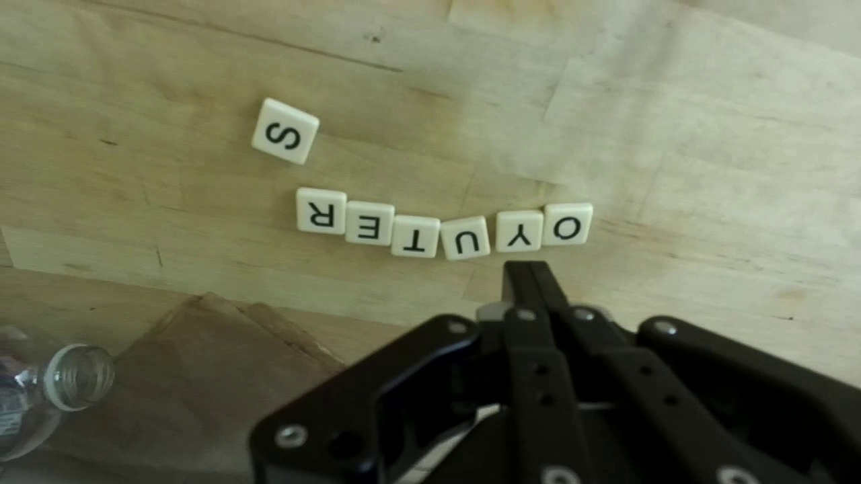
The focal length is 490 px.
Can you estimate how wide one of the tiles actually is?
1.7 centimetres
How far off is the tiles from whoever took this picture?
19.5 centimetres
